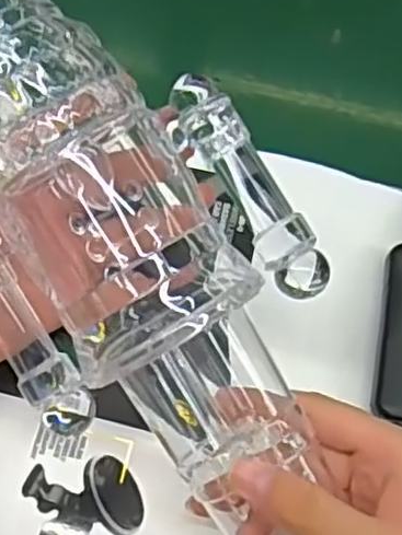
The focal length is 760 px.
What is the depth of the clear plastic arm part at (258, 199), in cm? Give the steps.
Endpoints: (176, 78), (313, 296)
True span ~ 10.0 cm
Span in the image = sqrt((313 - 176)**2 + (296 - 78)**2) = 257 px
Depth = focal length * true span / span in the image = 760 * 10.0 / 257 = 29.6 cm
